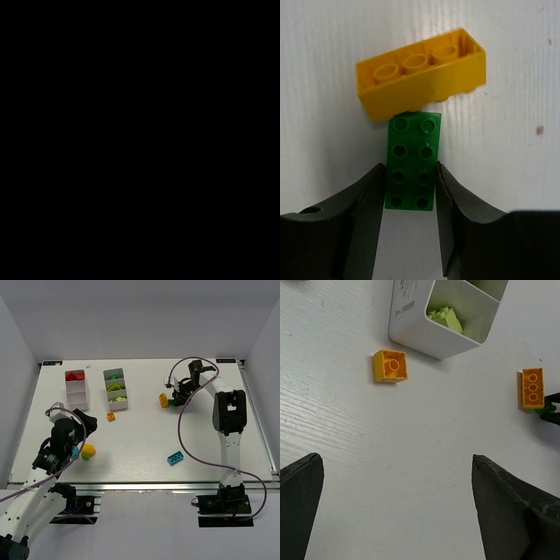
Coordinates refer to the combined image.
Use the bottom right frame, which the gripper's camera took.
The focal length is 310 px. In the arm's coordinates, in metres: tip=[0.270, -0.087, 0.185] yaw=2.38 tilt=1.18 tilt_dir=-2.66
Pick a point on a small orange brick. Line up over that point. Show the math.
Small orange brick: at (391, 366)
Where the gripper would land: (289, 470)
Gap right in the picture: about 0.098 m
Gap up in the picture: about 0.119 m
Picture right, in the arm's axes = (cos(yaw), sin(yaw)) = (cos(2.38), sin(2.38)) = (-0.724, 0.690)
Picture up, in the arm's axes = (-sin(yaw), cos(yaw)) = (-0.690, -0.724)
Move = gap right * picture right + gap up * picture up = 0.098 * (-0.724, 0.690) + 0.119 * (-0.690, -0.724) = (-0.153, -0.019) m
Goal = tip + move = (0.270, -0.087) + (-0.153, -0.019) = (0.117, -0.106) m
Distance to move = sqrt((-0.153)^2 + (-0.019)^2) = 0.154 m
Lined up before moving (within 0.02 m)? 0.154 >= 0.02, so no
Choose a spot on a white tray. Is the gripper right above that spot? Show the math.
White tray: at (411, 303)
Where the gripper would land: (289, 470)
Gap right in the picture: about 0.097 m
Gap up in the picture: about 0.179 m
Picture right, in the arm's axes = (cos(yaw), sin(yaw)) = (cos(2.38), sin(2.38)) = (-0.724, 0.690)
Picture up, in the arm's axes = (-sin(yaw), cos(yaw)) = (-0.690, -0.724)
Move = gap right * picture right + gap up * picture up = 0.097 * (-0.724, 0.690) + 0.179 * (-0.690, -0.724) = (-0.194, -0.063) m
Goal = tip + move = (0.270, -0.087) + (-0.194, -0.063) = (0.076, -0.150) m
Distance to move = sqrt((-0.194)^2 + (-0.063)^2) = 0.204 m
Lined up (within 0.02 m)? 0.204 >= 0.02, so no
